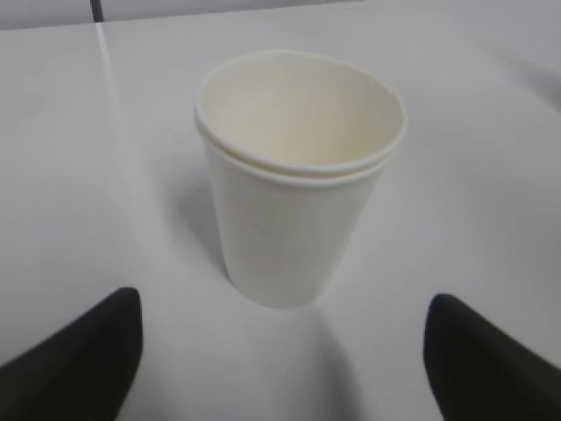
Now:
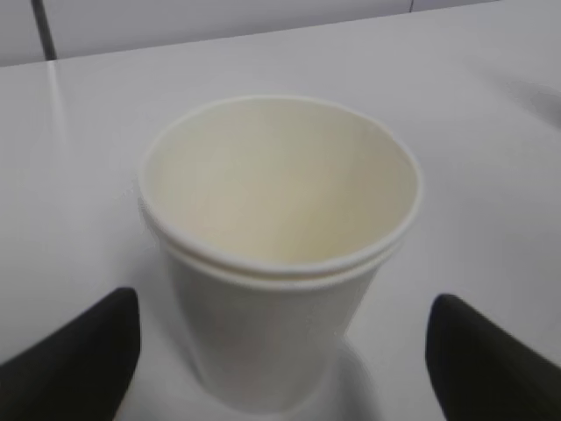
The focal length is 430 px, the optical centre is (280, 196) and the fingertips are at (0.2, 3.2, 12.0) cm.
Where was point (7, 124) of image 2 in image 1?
[64, 73]
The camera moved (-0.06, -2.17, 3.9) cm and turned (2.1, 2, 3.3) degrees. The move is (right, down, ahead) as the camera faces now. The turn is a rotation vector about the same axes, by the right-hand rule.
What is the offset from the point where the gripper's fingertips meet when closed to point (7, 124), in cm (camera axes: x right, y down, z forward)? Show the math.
Match in image 1: (64, 73)
Lens distortion: small
Corrected for the turn = (64, 73) rotated by (-2.1, -2, -3.3) degrees = (41, 101)
Disparity in x = 41 - 7 = 34 px
Pixels from centre = 41 - 280 = -239 px
Depth = (focal length * move right - pixels from centre * move ahead) / disparity = (430 * (-0.06) - (-239) * 3.9) / 34 = (-25.8 - (-932.1)) / 34 = 906.3 / 34 = 26.7 cm
Right of the camera ≈ -16.8 cm
Down from the camera ≈ -4.4 cm
Offset = (right, down, depth) - fingertips = (-16.8, -4.4, 26.7) - (0.2, 3.2, 12.0) = (-17.0, -7.6, 14.7) cm
Between the fingers? no
